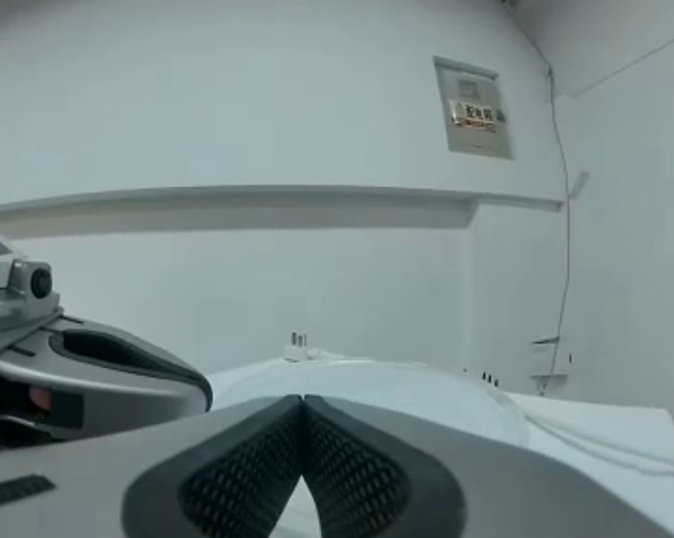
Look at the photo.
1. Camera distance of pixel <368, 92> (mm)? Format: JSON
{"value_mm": 1147}
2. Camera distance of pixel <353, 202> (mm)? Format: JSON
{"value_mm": 1275}
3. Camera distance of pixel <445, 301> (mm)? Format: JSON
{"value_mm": 1389}
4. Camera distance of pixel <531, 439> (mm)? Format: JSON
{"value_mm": 175}
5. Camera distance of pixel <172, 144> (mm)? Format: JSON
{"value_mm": 948}
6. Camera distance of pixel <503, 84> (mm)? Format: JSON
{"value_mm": 1344}
